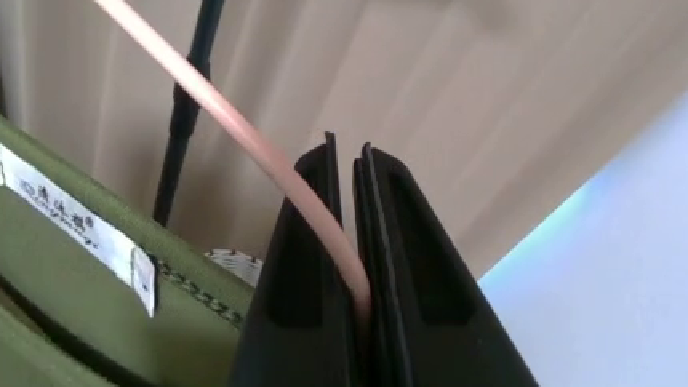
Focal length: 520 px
When pixel (204, 298) and pixel (13, 3) are compared by camera distance, the farther is pixel (13, 3).
Pixel (36, 351) appears at a camera distance of 17.3 cm.
Between pixel (24, 352) and pixel (168, 21), the one that comes first in depth is pixel (24, 352).
The distance between the lens and pixel (159, 339) is 13.8 cm.
The segment joining pixel (168, 21) and pixel (36, 351) has a length of 59.1 cm.
From pixel (218, 288) to pixel (159, 339) it is 3.5 cm.
Judging by eye, pixel (218, 288) is 11.7 cm from the camera.
